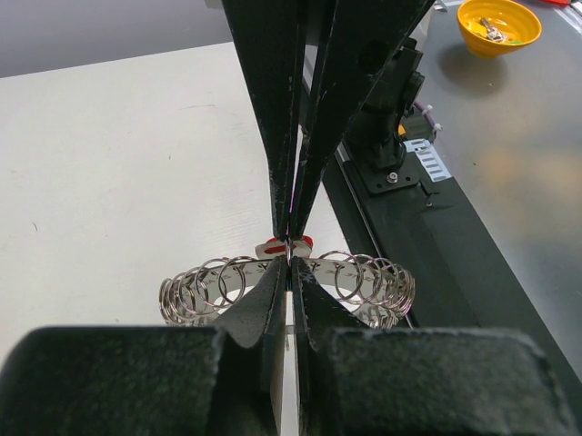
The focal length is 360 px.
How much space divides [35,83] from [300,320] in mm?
640

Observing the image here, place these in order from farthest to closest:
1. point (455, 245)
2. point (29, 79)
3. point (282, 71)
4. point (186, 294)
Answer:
point (29, 79) > point (455, 245) > point (186, 294) > point (282, 71)

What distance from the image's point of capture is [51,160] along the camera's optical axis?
46.2 cm

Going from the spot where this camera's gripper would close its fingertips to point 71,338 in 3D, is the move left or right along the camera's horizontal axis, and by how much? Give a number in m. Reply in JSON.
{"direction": "left", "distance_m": 0.019}

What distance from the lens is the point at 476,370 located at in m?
0.031

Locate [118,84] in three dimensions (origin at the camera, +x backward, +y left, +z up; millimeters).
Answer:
(-535, 265, 212)

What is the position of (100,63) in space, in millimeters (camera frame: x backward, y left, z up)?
(-559, 306, 254)

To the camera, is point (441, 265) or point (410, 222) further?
point (410, 222)

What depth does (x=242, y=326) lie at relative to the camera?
7.8 centimetres

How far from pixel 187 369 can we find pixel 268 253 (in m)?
0.134

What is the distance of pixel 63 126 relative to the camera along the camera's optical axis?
0.490 meters

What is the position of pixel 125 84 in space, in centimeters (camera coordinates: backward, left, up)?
(-53.5, 25.5, 21.0)

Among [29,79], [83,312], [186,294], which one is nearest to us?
[186,294]

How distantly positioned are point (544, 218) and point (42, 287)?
23.06 inches

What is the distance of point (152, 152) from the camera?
0.472 metres

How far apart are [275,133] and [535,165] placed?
0.492 metres

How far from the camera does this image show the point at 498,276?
39.3 cm

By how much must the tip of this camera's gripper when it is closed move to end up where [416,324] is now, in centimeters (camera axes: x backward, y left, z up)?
(-21.9, -13.0, -8.8)

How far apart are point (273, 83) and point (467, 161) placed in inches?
17.58

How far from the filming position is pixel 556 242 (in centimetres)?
41.8

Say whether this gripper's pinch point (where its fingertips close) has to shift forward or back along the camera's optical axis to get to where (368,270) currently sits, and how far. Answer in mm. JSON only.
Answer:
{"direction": "forward", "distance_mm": 23}

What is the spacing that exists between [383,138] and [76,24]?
51.4 cm

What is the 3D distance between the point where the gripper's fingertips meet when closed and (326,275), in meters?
0.030

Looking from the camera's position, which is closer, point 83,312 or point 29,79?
point 83,312

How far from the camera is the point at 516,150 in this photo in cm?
48.7

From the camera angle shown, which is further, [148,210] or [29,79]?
[29,79]

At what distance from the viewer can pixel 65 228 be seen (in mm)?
413
